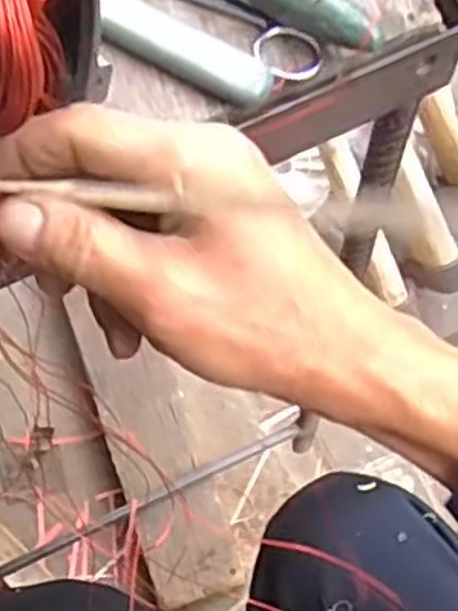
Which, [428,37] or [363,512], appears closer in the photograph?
[428,37]

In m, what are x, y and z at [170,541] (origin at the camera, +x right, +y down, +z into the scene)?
(-0.061, 0.245, 0.870)

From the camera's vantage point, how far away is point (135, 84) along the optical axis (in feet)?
1.432

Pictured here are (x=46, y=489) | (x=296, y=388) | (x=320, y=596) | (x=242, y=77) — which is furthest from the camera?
(x=46, y=489)

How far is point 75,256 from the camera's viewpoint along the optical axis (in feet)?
0.934

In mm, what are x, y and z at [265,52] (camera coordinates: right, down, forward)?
(17, -119, 442)

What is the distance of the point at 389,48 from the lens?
0.454 meters

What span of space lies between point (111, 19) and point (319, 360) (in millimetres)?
239

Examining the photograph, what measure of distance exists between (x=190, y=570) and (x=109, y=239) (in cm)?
64.8

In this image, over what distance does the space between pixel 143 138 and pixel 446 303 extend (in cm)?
102.5

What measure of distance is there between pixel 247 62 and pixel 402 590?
30.8cm

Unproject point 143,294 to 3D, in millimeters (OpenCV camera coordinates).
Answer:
(-27, -3, 274)

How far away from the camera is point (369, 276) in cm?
121.8

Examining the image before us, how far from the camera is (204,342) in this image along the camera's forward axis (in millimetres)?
278

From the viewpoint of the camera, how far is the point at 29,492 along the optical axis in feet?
3.123

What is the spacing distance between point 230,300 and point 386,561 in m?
0.299

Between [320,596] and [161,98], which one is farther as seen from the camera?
[320,596]

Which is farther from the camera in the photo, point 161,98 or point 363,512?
point 363,512

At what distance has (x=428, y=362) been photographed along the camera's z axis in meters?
0.291

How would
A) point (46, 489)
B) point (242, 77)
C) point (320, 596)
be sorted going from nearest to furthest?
point (242, 77) < point (320, 596) < point (46, 489)

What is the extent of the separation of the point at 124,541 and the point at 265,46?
600 mm

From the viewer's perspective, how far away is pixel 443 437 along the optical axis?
28.7cm

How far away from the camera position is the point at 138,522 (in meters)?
0.875
